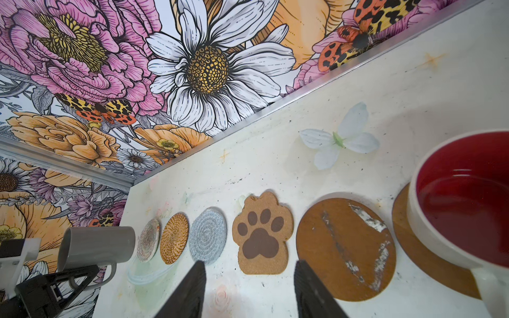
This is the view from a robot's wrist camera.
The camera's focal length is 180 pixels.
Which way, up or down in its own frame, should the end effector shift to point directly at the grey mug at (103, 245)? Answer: down
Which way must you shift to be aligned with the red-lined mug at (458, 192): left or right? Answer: right
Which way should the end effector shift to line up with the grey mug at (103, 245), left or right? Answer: left
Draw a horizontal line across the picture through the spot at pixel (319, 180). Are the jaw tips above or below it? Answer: below
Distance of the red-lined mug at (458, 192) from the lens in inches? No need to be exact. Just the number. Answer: 7
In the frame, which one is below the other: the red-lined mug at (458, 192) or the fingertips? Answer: the fingertips
